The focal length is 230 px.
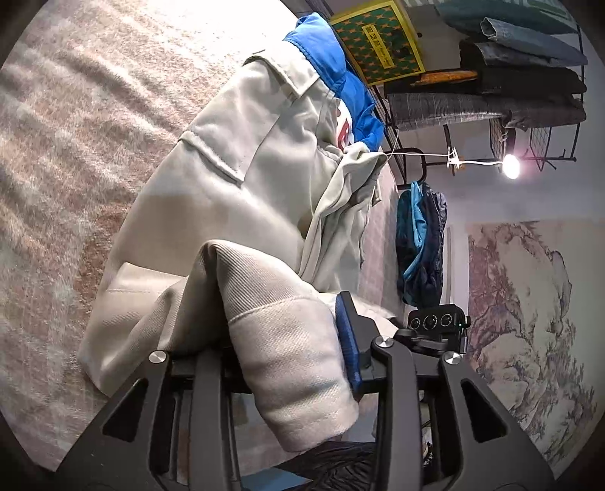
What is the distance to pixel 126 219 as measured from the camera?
102mm

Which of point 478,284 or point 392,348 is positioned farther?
point 478,284

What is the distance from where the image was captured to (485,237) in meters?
1.100

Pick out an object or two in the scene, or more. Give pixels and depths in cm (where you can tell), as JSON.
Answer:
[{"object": "wall hanging", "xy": [529, 324]}, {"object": "beige-and-brown plaid blanket", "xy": [76, 125]}, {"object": "green-and-yellow patterned box", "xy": [378, 41]}, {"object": "blue garment", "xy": [340, 76], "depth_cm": 20.3}, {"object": "clip lamp", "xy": [510, 166]}, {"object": "black wire rack", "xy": [540, 141]}]

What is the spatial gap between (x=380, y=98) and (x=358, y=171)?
36.53 inches

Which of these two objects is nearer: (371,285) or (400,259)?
(371,285)

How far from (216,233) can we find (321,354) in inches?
3.68

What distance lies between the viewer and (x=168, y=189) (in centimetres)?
10.6

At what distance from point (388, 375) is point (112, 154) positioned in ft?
0.581

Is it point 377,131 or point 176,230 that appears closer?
point 176,230

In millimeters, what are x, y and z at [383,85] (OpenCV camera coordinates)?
(326, -627, 758)

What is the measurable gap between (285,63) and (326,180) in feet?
0.363

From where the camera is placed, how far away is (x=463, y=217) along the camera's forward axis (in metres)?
1.244

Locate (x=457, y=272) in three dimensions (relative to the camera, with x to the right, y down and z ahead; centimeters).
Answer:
(89.1, 19.5, 113.0)

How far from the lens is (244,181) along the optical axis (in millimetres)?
140

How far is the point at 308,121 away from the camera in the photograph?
18.5cm

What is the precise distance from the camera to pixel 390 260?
50.1cm

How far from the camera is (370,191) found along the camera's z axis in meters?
0.233
